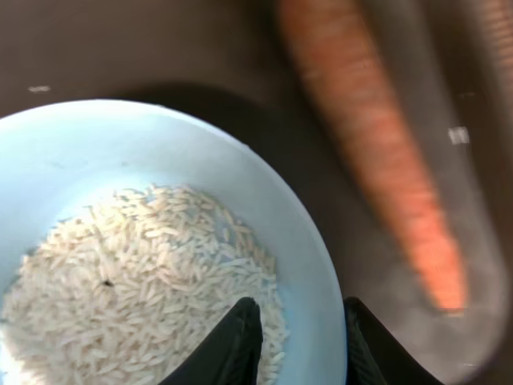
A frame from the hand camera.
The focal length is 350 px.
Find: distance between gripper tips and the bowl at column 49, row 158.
77 mm
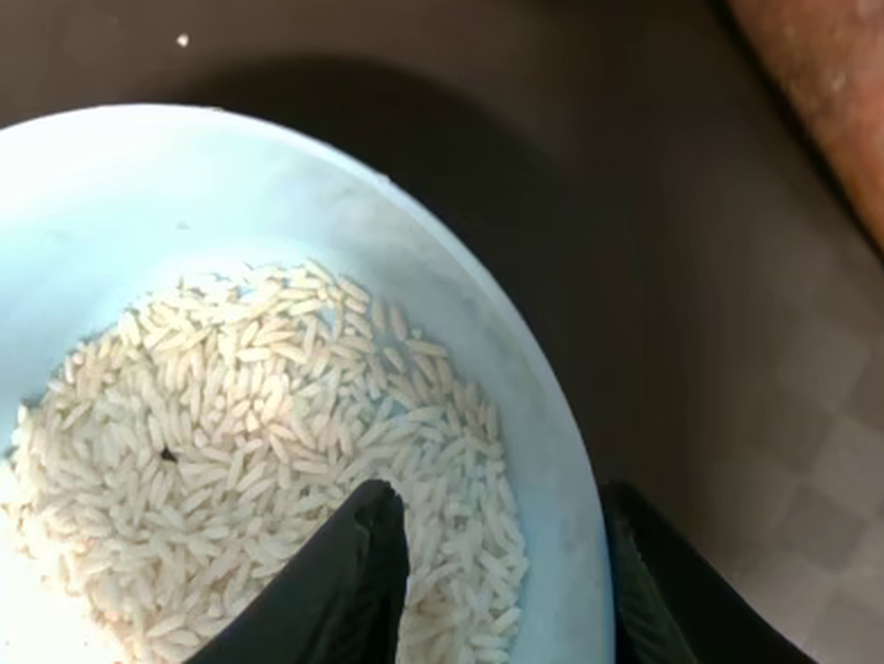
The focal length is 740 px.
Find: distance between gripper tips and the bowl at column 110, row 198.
67 mm
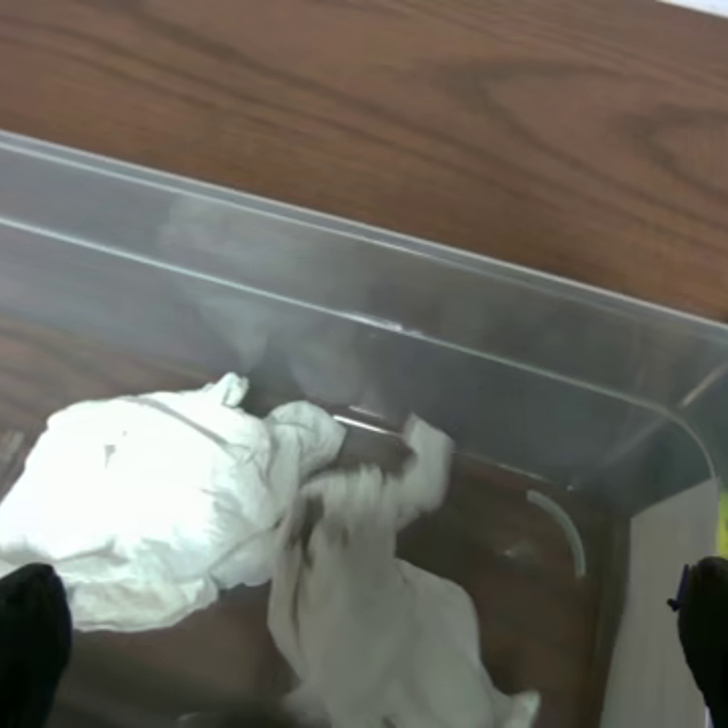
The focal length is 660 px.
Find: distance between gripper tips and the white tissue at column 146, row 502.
112 mm
